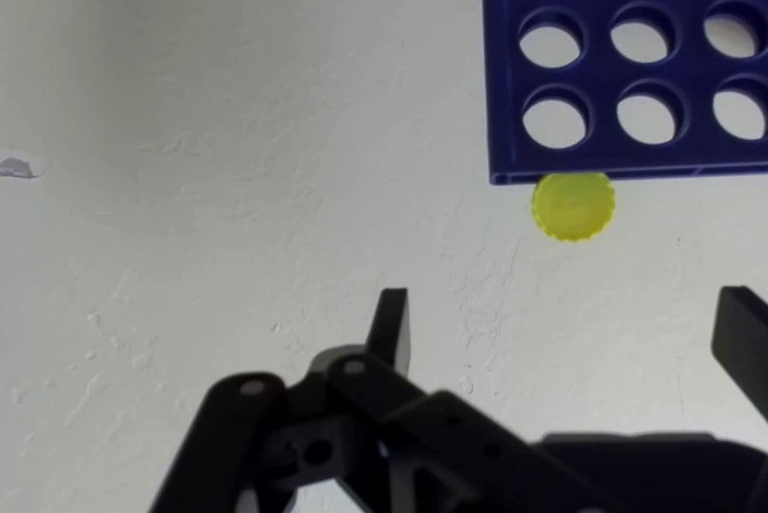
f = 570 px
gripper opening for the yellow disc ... 3.1 cm
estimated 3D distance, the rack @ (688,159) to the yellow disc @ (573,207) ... 4.3 cm
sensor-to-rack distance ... 20.4 cm
